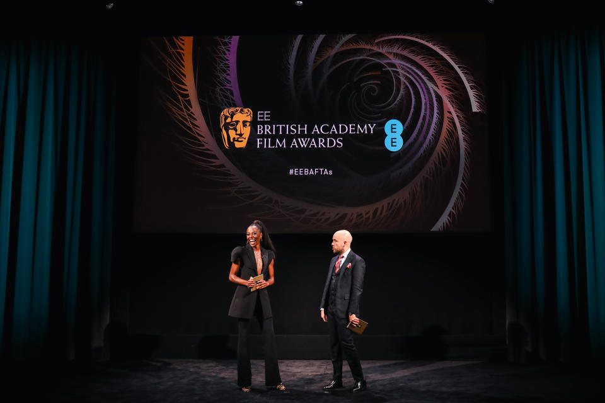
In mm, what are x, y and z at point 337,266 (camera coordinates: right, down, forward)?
(295, 545, 4027)

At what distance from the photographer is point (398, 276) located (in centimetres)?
550

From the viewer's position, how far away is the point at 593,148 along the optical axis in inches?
205

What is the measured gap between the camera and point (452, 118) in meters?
5.32

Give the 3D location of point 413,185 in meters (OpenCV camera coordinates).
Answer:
(1.22, -0.18, 5.27)

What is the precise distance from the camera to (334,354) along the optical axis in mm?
3986

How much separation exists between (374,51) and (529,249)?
281 cm

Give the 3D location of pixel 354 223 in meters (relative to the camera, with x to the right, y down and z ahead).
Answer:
(0.57, 0.25, 5.25)

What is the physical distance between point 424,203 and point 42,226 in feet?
13.8

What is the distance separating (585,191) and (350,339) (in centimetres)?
320

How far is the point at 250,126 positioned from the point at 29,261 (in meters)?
2.80

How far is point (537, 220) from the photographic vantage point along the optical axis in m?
5.23

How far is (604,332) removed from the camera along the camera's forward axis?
4.99 metres

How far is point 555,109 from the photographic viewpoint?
529 centimetres

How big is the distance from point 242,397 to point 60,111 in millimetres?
3799

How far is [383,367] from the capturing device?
4.93 meters

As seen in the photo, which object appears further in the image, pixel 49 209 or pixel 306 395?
pixel 49 209

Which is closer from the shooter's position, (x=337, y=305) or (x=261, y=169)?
(x=337, y=305)

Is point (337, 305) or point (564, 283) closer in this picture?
point (337, 305)

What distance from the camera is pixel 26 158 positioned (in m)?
5.27

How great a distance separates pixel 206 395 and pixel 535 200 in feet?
13.0
